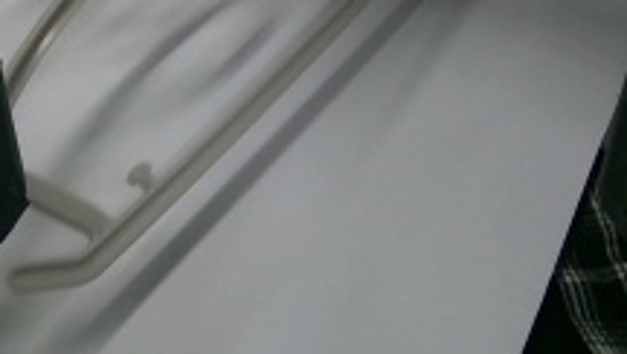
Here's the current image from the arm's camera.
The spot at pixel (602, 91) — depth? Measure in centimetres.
The estimated depth of the spot at pixel (602, 91) from the camera is 36.5cm.
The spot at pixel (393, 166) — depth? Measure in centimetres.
The estimated depth of the spot at pixel (393, 166) from the camera is 30.6cm.
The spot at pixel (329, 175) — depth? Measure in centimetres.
The estimated depth of the spot at pixel (329, 175) from the camera is 29.6cm.
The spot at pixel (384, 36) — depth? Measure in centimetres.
The estimated depth of the spot at pixel (384, 36) from the camera is 36.2cm.
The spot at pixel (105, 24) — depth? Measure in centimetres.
The estimated depth of the spot at pixel (105, 24) from the camera is 32.8cm.
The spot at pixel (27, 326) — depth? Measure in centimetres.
The estimated depth of the spot at pixel (27, 326) from the camera is 22.9cm.
